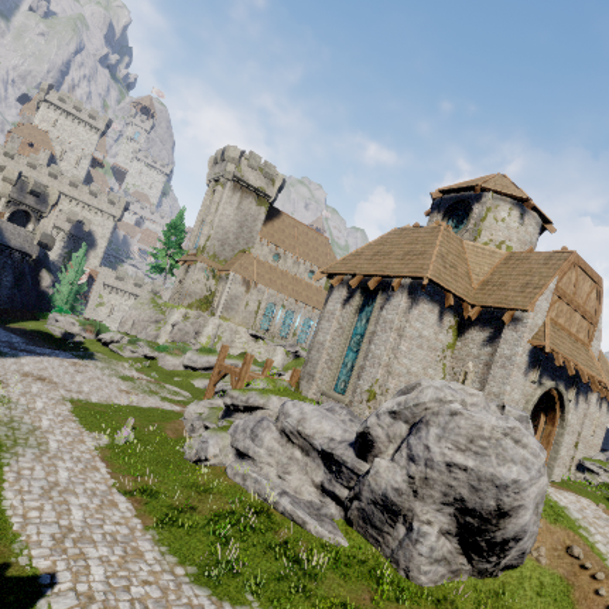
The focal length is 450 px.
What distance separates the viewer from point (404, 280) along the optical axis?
1785 centimetres

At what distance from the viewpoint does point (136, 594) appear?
8998 mm

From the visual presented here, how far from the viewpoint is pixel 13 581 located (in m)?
8.61

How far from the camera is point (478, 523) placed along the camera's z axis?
437 inches

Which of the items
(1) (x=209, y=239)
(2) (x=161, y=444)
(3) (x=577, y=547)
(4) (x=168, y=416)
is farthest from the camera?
(1) (x=209, y=239)

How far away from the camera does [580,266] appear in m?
17.8

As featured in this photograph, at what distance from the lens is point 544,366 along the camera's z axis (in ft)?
56.2

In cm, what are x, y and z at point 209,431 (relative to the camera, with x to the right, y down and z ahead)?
(-375, 513, 1807)

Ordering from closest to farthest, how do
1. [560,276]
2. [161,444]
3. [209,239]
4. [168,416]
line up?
[560,276] < [161,444] < [168,416] < [209,239]

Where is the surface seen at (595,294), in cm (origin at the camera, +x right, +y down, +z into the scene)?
(1280, -44, 1900)

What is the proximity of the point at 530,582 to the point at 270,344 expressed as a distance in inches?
1754

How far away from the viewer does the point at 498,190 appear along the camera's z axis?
2088 centimetres

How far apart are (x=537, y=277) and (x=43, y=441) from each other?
1937 centimetres

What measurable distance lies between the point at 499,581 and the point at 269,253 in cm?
5232

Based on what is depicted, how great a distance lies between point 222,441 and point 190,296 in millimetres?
39894

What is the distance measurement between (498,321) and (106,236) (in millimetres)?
79707

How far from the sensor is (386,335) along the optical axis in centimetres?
1757

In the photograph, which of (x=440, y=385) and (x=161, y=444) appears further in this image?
(x=161, y=444)

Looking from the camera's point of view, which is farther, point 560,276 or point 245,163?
point 245,163

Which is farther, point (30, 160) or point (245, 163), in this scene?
point (30, 160)

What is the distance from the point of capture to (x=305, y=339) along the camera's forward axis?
61588 millimetres

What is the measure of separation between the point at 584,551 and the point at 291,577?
861 centimetres

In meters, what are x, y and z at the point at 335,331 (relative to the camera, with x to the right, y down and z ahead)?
(1.48, 1.27, 20.58)
